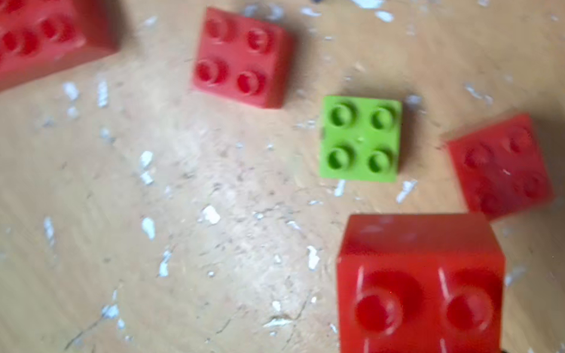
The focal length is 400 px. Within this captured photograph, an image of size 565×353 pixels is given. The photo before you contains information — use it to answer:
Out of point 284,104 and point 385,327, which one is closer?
point 385,327

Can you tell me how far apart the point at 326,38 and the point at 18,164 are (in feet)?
0.497

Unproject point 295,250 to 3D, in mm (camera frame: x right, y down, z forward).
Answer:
(8, 32, 195)

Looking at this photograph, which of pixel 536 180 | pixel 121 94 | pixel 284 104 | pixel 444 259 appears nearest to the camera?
pixel 444 259

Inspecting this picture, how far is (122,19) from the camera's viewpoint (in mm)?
204

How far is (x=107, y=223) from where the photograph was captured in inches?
8.63

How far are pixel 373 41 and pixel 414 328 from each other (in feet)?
0.432

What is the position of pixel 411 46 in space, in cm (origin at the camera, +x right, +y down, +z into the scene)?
(5.6, -5.3, 16.7)

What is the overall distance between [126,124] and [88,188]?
0.033 m

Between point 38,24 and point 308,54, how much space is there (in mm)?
103

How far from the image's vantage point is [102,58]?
0.210 meters

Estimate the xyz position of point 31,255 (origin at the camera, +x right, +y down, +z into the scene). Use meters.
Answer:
(-0.109, 0.033, 0.232)

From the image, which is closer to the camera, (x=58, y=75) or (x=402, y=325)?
(x=402, y=325)

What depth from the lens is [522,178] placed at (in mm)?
124

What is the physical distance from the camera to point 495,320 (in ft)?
0.214

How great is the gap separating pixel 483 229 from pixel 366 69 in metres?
0.115

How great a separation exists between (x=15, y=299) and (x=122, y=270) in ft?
0.172

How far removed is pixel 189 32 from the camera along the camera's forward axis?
0.643ft

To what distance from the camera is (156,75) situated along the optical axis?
203 millimetres

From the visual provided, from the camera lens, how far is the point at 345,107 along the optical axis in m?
0.156

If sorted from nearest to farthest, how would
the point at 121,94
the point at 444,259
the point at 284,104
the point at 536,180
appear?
1. the point at 444,259
2. the point at 536,180
3. the point at 284,104
4. the point at 121,94

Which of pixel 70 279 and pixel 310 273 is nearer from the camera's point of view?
pixel 310 273

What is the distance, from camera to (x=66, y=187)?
0.730 feet
